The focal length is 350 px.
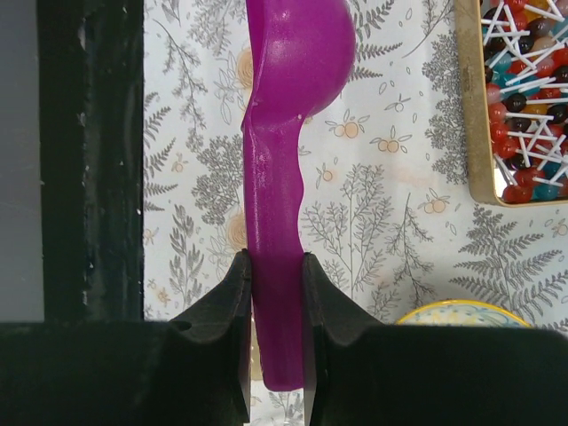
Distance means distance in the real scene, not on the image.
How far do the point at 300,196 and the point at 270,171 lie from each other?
0.016 metres

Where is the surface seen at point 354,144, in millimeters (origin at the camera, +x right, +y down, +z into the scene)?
(59, -61, 292)

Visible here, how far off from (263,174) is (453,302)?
17.1 cm

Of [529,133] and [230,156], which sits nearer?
[529,133]

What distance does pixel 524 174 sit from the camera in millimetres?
255

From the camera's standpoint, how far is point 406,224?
0.944ft

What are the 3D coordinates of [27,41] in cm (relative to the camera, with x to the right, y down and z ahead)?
(-26.4, -18.1, 35.6)

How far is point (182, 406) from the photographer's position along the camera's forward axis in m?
0.053

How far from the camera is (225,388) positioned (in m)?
0.072

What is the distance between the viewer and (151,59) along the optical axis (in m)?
0.326

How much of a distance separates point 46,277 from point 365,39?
397 mm

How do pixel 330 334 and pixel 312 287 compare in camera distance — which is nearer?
pixel 330 334

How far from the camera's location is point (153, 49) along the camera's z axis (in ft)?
1.066

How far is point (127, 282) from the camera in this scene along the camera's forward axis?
1.154ft

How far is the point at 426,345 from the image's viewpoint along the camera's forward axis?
3.4cm

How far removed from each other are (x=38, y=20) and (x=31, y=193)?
6.94 inches

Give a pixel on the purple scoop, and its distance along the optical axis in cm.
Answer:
(297,53), 12.5 cm
